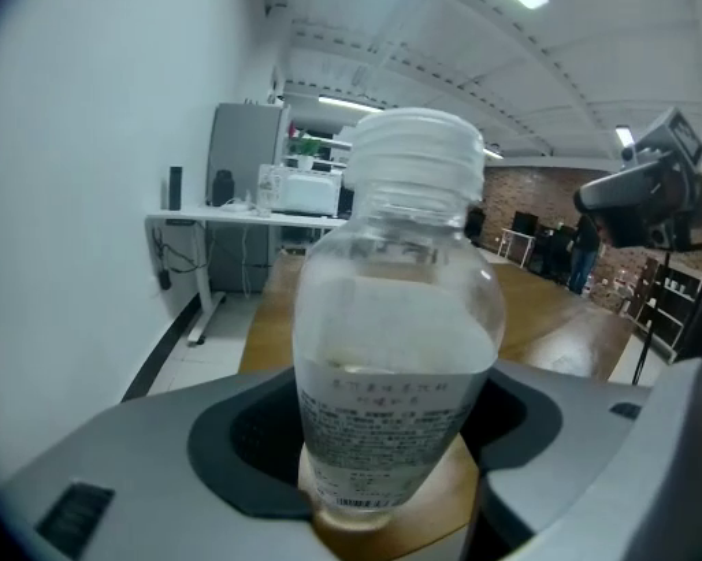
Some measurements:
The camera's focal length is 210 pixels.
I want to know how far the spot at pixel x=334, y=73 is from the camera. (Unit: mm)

Around 2430 mm

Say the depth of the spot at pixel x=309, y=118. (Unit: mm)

Around 3889 mm

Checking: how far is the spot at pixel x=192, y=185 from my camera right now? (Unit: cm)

Around 111 cm

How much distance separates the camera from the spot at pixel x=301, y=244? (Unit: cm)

Around 321 cm

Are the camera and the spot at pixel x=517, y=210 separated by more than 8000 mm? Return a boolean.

False

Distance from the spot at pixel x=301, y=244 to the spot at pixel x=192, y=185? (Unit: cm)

Around 211 cm

